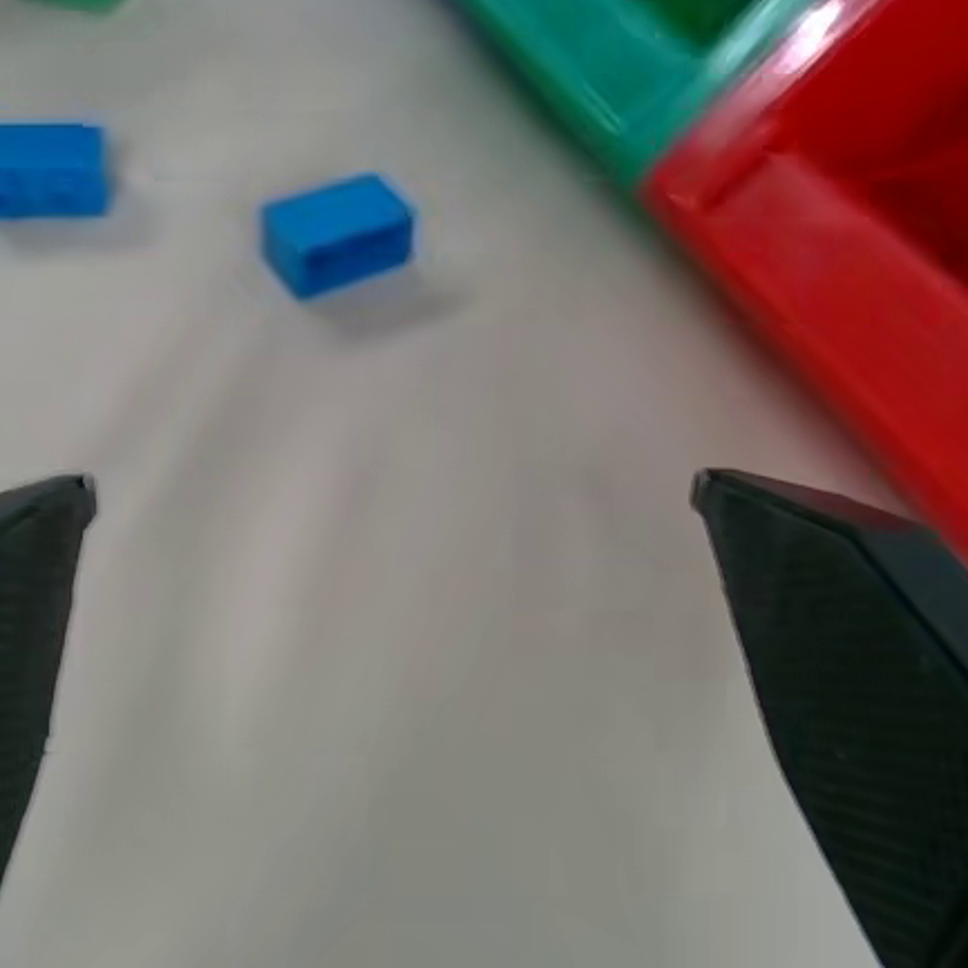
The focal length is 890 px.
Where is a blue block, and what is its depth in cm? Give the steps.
Pixel: (347, 231)
Opposite edges: (268, 258), (410, 210)
Size in pixels = sqrt((410 - 268)**2 + (258 - 210)**2) = 150 px
Actual size ~ 3.5 cm
Depth = focal length * actual size / size in pixels = 890 * 3.5 / 150 = 20.8 cm
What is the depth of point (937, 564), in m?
0.070
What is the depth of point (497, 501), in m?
0.175
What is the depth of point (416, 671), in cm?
15.2
